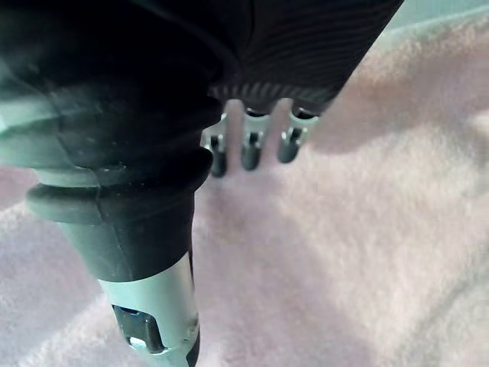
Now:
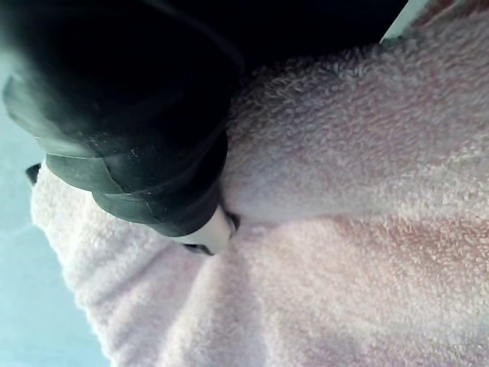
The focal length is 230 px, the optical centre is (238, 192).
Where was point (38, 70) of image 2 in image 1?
on the gripper
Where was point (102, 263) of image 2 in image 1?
out of view
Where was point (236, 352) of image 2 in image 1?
out of view
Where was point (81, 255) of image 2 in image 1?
out of view
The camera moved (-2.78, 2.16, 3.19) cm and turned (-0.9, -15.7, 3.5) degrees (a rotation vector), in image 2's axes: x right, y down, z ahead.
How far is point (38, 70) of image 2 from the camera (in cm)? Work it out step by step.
In image 1: it moves with the camera, so can't triangulate
Depth by eye ~ 3.3 cm
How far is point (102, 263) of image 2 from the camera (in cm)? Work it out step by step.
In image 1: out of view, so can't triangulate
Depth by eye ~ 10.3 cm
